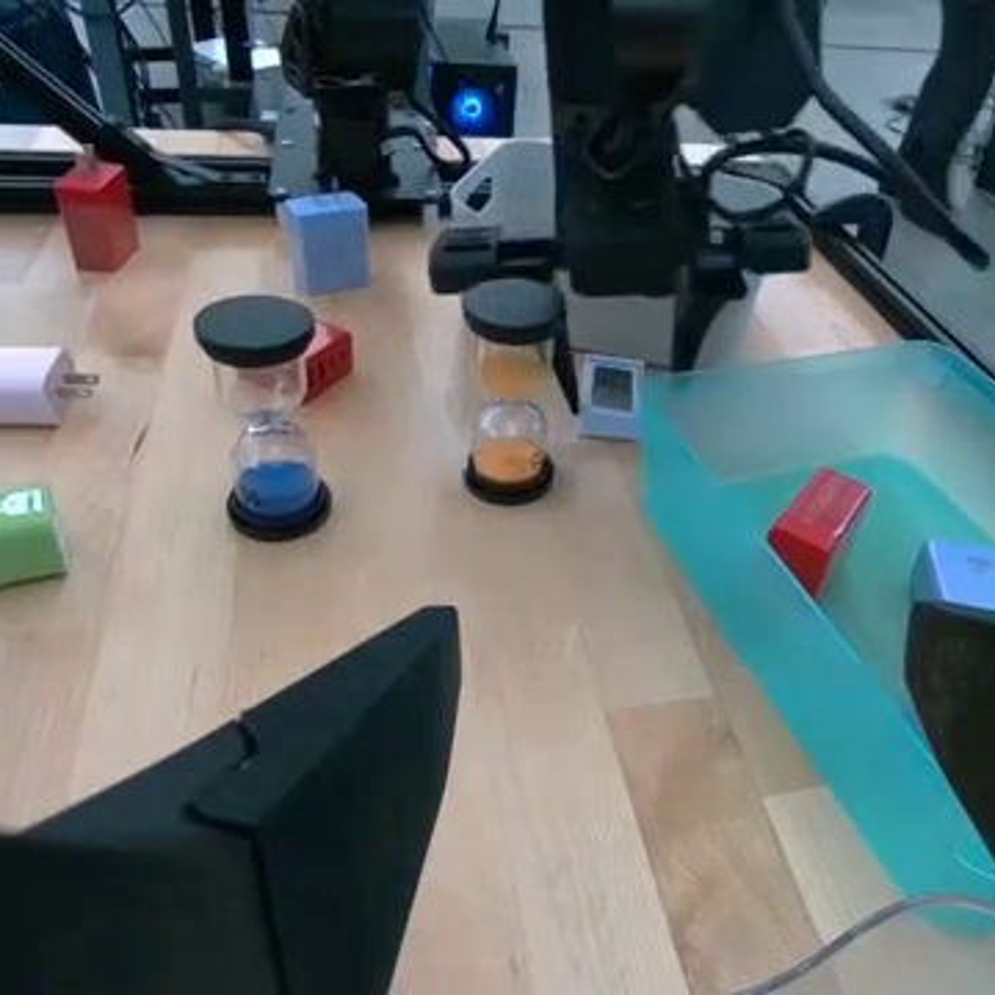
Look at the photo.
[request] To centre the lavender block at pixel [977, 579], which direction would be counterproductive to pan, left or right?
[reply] left
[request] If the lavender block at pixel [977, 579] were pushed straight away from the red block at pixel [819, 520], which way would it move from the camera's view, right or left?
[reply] right
